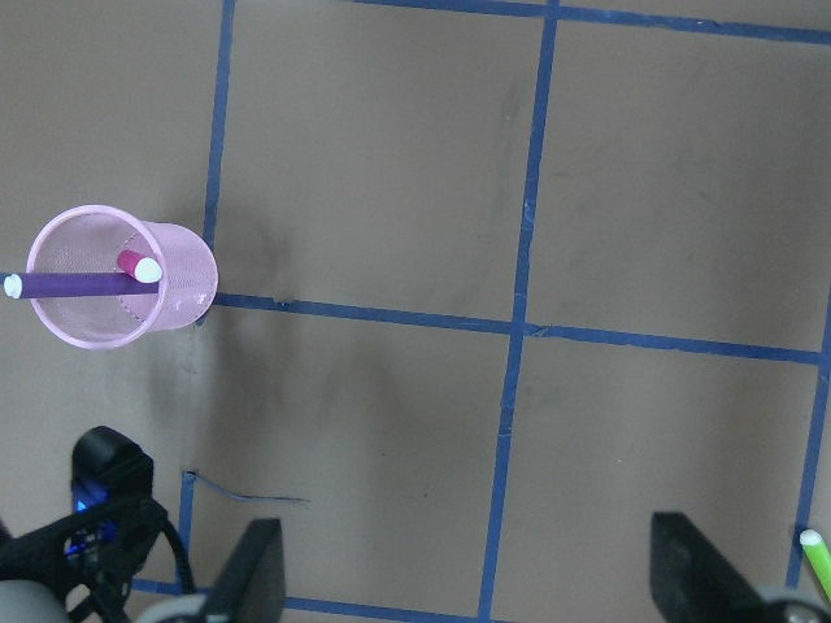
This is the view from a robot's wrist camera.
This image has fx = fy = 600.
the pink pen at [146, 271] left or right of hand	left
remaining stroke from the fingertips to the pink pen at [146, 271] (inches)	7.8
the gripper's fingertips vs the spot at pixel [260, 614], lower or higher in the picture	higher
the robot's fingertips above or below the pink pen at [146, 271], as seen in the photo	below
